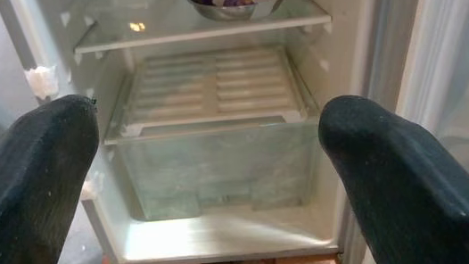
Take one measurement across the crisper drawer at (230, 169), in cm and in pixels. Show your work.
Actual size ≈ 33.1 cm
Endpoints: (132, 180), (315, 161)
Size in the image = √((315 − 132)² + (180 − 161)²) = 184 px
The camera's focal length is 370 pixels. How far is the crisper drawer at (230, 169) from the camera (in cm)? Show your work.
Distance from the camera = focal length × actual size ÷ size in the image = 370 × 33.1 ÷ 184 = 66.6 cm
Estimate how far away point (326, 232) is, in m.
0.641
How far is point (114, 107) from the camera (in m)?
0.674
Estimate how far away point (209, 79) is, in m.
0.694
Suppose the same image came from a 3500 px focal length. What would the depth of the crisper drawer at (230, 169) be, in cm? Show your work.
Distance from the camera = focal length × actual size ÷ size in the image = 3500 × 33.1 ÷ 184 = 629.6 cm
